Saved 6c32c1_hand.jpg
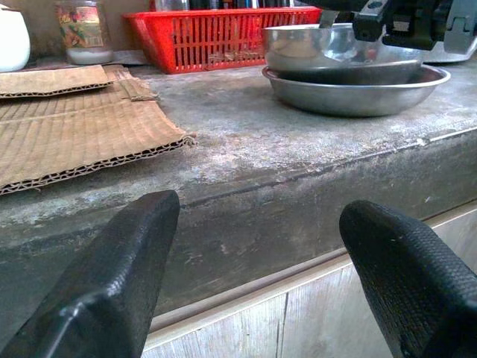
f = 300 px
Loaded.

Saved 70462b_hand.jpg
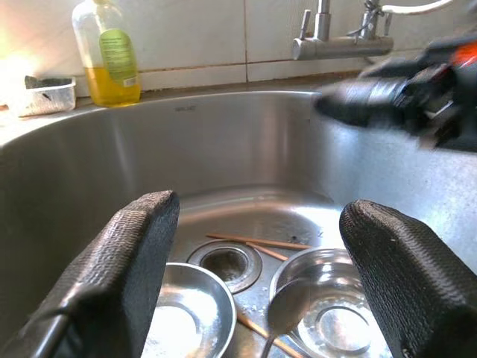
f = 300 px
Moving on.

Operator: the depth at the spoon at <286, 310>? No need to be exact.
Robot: ~32 cm.
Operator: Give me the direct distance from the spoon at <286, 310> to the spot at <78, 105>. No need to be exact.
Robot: ~37 cm.
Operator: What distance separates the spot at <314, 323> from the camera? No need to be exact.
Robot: ~33 cm.
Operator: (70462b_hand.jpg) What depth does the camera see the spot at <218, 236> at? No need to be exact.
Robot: ~48 cm.
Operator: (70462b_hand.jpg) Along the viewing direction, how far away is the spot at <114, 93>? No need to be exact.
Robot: ~41 cm.
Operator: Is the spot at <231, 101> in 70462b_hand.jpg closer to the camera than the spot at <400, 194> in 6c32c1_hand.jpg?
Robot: Nope.
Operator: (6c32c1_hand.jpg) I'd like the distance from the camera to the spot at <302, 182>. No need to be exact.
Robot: ~17 cm.
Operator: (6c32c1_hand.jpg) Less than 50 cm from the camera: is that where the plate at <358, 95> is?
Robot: Yep.
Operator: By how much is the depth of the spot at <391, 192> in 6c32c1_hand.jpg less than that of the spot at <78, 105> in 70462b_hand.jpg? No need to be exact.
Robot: 20 cm.
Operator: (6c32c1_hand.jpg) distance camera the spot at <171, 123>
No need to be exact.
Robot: ~23 cm.
